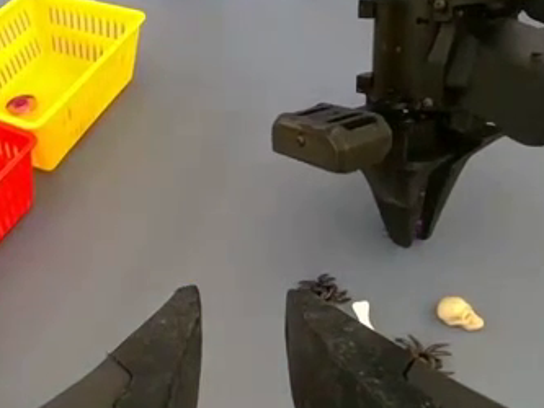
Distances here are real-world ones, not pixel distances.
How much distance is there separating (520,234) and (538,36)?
0.486 ft

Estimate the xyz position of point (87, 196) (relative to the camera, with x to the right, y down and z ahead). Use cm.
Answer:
(-12.9, -0.5, 35.5)

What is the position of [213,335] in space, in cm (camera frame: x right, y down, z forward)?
(-3.4, 7.5, 30.0)

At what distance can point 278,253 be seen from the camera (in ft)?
1.124

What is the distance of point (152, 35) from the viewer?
48.4 cm

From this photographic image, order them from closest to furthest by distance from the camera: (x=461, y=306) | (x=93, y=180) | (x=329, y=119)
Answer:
(x=329, y=119)
(x=461, y=306)
(x=93, y=180)

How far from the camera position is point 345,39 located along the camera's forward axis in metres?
0.505

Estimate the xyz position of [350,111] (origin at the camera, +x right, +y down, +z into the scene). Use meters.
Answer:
(0.037, -0.045, 0.273)

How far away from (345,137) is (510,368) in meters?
0.165

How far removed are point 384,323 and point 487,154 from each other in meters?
0.174

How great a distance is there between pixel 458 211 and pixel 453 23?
151 mm

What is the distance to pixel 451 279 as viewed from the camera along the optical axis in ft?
1.132

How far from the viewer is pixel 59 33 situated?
0.438 meters

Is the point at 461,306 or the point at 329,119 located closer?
the point at 329,119

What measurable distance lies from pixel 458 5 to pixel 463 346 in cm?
18.0

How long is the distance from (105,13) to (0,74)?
99 mm

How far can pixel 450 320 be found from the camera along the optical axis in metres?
0.318

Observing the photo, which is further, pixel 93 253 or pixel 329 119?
pixel 93 253

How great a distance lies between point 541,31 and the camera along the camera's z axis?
27.4cm

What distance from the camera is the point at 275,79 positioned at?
18.05 inches

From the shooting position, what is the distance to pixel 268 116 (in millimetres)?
427

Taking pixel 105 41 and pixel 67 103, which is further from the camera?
pixel 105 41

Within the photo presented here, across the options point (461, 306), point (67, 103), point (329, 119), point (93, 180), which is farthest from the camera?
point (93, 180)
